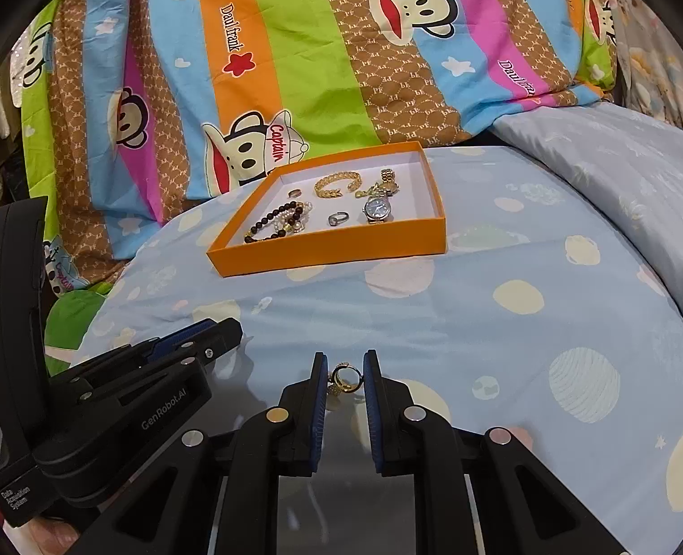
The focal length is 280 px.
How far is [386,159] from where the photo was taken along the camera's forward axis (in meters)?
0.350

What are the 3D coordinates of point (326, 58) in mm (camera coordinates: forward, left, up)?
(415, 31, 423)

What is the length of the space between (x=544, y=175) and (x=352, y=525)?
1.238 ft

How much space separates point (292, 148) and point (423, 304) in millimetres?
424

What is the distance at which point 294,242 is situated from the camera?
0.215 m

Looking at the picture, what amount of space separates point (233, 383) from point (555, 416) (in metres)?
0.190

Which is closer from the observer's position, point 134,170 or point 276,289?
point 276,289

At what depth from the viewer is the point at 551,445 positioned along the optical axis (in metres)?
0.085

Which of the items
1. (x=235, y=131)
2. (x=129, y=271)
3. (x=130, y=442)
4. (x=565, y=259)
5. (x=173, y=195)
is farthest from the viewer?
(x=173, y=195)

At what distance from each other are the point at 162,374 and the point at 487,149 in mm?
450

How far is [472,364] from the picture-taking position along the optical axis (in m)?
0.132

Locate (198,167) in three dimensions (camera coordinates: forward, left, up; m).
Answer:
(0.500, 0.299, 0.233)

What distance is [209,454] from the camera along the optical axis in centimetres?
5.9

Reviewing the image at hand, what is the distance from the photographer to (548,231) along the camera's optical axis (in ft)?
0.612

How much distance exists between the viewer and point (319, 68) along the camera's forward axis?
422 millimetres

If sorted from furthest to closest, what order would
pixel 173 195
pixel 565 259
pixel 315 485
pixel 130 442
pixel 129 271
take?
pixel 173 195
pixel 129 271
pixel 565 259
pixel 315 485
pixel 130 442

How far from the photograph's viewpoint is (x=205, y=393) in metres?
0.101

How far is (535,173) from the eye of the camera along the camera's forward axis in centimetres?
26.3

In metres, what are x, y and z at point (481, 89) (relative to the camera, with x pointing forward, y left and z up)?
(0.377, -0.251, 0.348)

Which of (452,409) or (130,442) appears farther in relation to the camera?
(452,409)

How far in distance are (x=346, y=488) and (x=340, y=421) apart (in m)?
0.036

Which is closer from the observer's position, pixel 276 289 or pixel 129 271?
pixel 276 289

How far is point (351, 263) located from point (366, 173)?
0.183m
